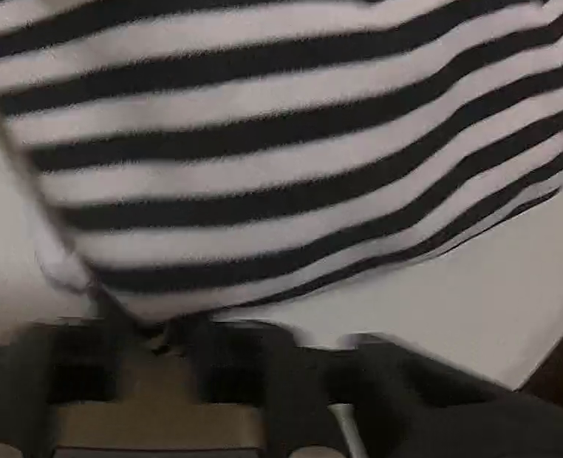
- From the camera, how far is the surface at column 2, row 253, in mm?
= 129
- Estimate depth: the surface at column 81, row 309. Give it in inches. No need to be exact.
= 5
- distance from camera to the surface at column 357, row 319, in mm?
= 187
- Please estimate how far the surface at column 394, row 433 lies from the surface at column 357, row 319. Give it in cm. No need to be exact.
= 11
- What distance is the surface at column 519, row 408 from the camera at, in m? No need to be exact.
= 0.07
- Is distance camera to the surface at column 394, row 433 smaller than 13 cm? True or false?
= True.
